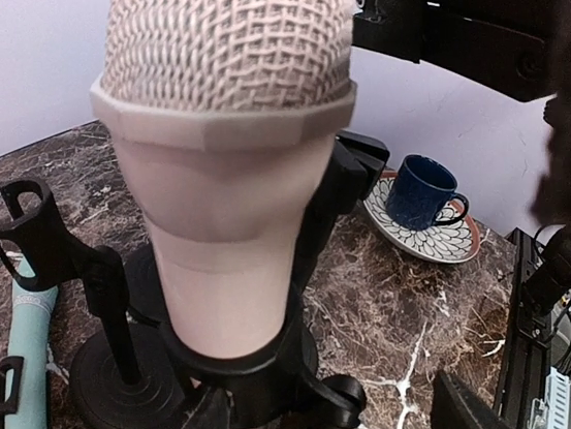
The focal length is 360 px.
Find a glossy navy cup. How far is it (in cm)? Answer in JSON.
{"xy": [423, 190], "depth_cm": 47.7}
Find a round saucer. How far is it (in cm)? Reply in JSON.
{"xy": [460, 249], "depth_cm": 51.2}
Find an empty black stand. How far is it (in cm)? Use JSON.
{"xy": [103, 310], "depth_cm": 15.4}
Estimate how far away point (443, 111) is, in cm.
65.7
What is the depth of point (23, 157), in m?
0.380
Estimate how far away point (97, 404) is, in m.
0.202
